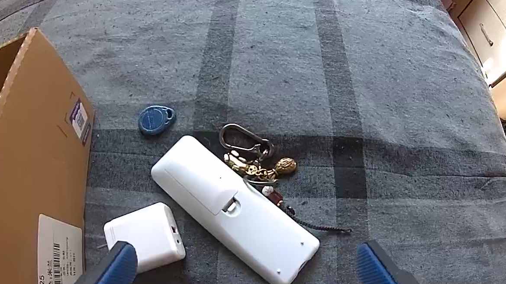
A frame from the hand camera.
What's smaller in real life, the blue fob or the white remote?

The blue fob.

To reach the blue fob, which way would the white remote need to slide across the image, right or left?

Left.

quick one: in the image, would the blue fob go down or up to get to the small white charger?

Down.

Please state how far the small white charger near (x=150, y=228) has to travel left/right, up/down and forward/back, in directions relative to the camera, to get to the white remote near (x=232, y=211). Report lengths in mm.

Right: 56 mm, up: 12 mm and forward: 14 mm.

